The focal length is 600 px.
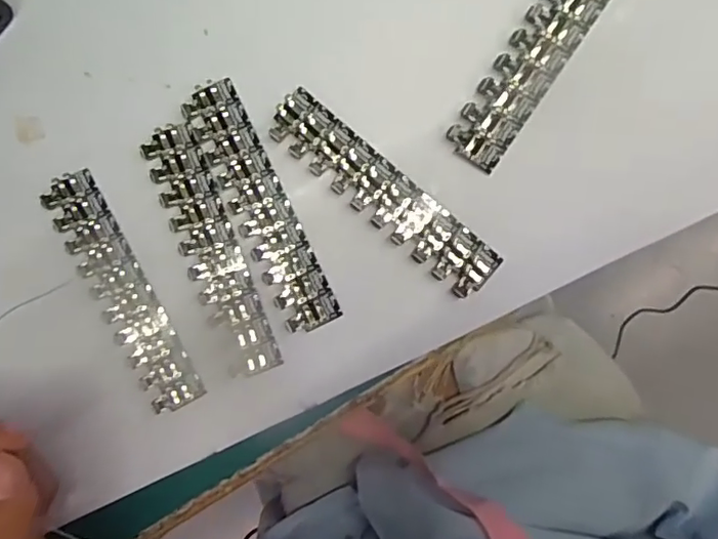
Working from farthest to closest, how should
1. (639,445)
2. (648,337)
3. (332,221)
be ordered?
(648,337) > (639,445) > (332,221)

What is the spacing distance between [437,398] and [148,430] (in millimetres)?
203

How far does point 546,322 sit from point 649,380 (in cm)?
80.9

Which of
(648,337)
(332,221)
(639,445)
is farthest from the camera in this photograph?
(648,337)

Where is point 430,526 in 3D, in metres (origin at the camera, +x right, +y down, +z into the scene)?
(0.044, 0.157, 0.369)

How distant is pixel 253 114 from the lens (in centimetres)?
25.0

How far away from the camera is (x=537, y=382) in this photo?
0.39 meters

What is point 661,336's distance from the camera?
42.05 inches

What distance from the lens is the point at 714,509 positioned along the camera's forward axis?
404 mm

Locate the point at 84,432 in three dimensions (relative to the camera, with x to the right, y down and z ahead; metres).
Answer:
(-0.123, 0.073, 0.262)

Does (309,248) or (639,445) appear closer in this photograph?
(309,248)

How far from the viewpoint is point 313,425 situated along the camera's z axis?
0.26 m

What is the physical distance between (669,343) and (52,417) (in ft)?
3.44

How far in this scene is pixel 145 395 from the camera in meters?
0.26

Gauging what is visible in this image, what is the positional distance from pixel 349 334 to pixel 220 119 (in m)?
0.11

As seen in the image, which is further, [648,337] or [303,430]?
[648,337]

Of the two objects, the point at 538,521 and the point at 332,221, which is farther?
the point at 538,521

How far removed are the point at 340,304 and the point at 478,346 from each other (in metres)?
0.16

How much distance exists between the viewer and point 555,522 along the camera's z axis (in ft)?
1.28

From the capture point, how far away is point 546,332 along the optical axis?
0.38 metres

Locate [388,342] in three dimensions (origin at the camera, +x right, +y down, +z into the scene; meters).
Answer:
(0.012, 0.031, 0.254)

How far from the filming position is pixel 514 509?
0.40 m

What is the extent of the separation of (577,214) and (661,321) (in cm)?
92.7
